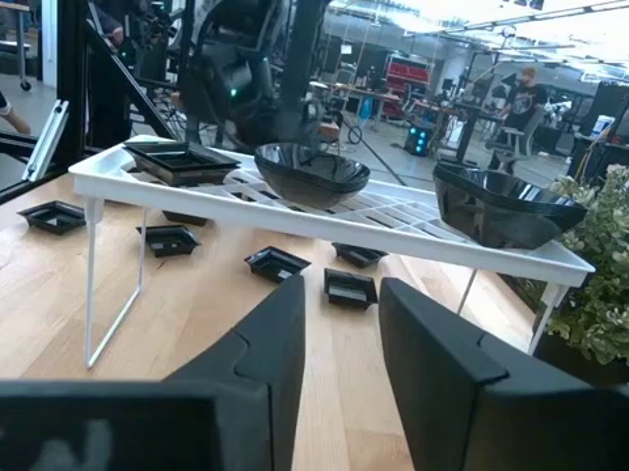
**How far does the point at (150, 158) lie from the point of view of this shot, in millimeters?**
280 millimetres

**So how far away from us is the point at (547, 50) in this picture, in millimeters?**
3858 millimetres

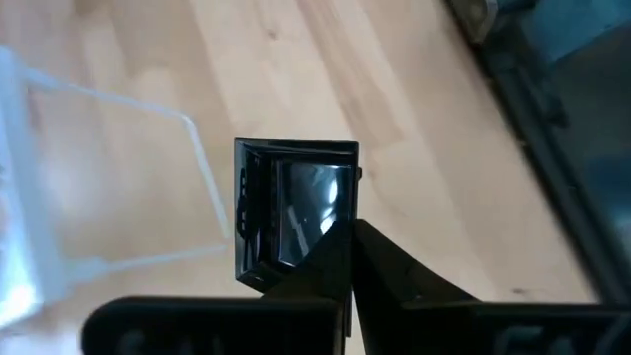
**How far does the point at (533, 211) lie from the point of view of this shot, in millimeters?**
207 millimetres

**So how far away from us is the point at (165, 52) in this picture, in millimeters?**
319 millimetres

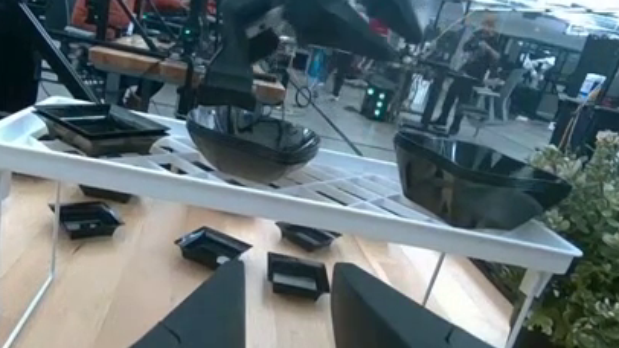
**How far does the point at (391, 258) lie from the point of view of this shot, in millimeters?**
584 millimetres

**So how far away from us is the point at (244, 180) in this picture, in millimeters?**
270 millimetres

